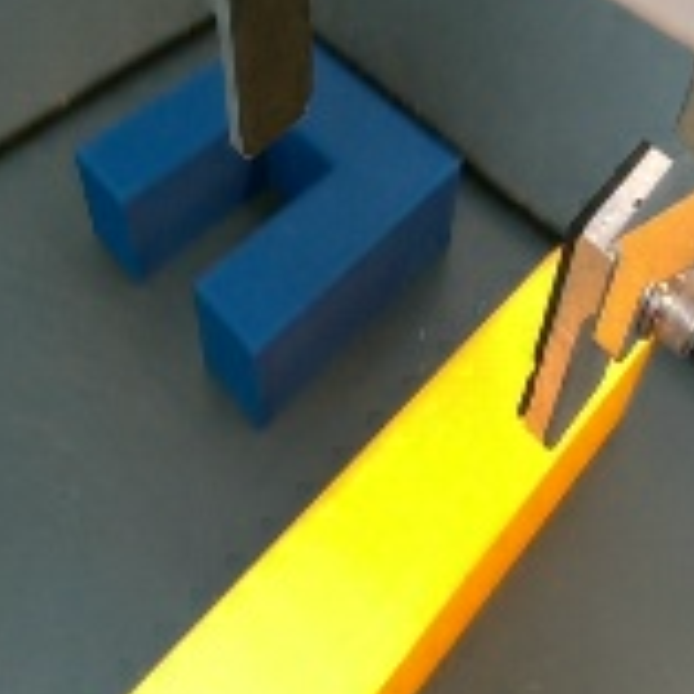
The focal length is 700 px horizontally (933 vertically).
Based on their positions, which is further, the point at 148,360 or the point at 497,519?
the point at 148,360

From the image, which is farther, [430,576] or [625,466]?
[625,466]

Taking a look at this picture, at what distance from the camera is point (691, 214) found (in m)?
0.098

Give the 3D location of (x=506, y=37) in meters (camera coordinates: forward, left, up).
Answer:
(0.288, -0.066, 0.096)

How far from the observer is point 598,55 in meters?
0.269

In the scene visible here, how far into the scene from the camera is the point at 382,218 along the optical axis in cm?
23.8

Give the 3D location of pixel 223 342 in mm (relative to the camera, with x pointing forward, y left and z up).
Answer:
(221, 39, 1)

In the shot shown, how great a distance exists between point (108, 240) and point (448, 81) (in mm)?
149

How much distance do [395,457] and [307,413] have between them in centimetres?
5.8

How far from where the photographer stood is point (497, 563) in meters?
0.189

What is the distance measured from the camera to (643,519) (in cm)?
21.8

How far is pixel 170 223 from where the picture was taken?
0.848 feet

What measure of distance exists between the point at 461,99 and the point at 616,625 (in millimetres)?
172

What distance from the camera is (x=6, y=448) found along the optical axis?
22.2 cm

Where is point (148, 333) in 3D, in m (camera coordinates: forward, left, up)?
(0.248, 0.071, 0.003)

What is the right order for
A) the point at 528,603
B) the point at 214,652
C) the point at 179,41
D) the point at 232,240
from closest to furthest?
the point at 214,652
the point at 528,603
the point at 232,240
the point at 179,41

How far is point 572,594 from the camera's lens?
20.4 centimetres

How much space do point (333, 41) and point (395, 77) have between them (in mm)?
38

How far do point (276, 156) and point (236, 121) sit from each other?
109mm

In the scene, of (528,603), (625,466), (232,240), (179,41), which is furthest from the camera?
(179,41)

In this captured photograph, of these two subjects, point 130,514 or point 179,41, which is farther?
point 179,41

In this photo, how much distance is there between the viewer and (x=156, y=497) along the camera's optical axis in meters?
0.215

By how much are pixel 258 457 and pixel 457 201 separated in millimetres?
123
